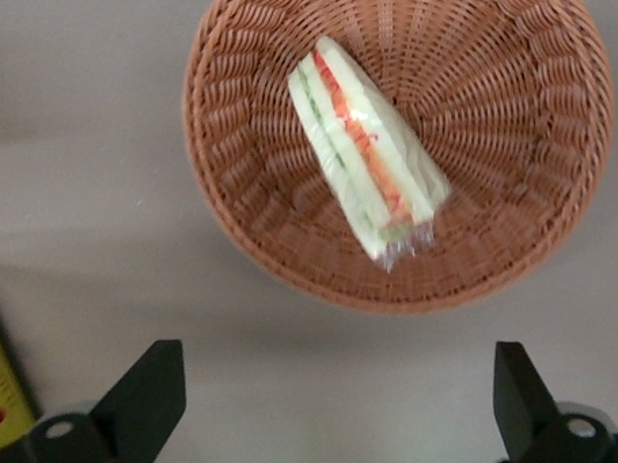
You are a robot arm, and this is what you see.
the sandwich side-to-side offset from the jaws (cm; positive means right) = 0.3
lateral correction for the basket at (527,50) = right
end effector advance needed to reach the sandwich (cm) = 16.9
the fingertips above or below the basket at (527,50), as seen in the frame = below
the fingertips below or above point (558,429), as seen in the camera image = above
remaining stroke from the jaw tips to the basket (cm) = 23.4
